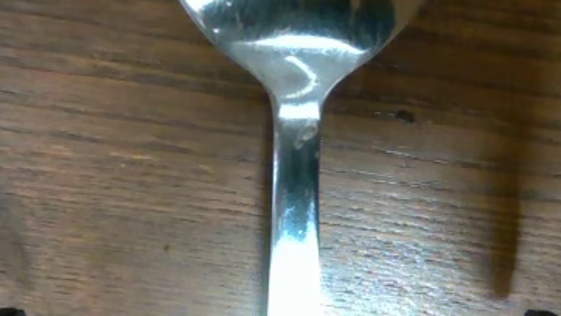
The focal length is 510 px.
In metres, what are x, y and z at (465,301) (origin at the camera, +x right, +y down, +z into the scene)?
(0.038, 0.030, 0.106)

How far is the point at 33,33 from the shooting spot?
0.281 feet

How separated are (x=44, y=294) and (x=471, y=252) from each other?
8.9cm

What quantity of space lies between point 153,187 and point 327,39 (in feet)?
0.14

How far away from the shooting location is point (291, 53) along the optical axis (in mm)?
77

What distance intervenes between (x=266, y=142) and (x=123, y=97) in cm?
2.7

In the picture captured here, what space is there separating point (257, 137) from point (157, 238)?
29mm

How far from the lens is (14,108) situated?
0.09 metres

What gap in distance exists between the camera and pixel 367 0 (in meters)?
0.07

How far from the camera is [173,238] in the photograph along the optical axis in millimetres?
101

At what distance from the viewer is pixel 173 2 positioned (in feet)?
0.28

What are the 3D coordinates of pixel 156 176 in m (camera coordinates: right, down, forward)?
(-0.024, 0.004, 0.096)

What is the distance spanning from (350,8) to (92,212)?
0.06 m

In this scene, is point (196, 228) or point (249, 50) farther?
point (196, 228)

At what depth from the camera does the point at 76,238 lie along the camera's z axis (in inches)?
3.96

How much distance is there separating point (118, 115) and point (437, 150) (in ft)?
0.19

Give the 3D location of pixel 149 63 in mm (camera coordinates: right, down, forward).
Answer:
(-23, -17, 88)

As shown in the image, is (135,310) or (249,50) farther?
(135,310)

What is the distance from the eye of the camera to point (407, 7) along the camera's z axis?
79 millimetres

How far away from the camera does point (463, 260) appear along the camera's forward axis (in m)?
0.10
